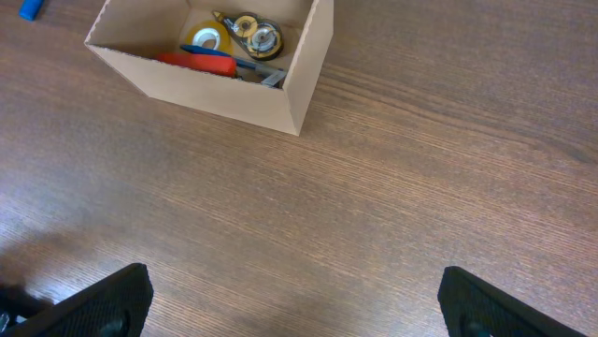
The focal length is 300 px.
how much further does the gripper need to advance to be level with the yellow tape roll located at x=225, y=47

313 mm.

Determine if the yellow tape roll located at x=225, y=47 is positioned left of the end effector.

Yes.

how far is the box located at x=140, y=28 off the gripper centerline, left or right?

168 mm to the left.

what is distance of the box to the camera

320 mm.

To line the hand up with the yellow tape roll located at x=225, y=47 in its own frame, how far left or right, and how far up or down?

86 mm to the left and 52 mm up.

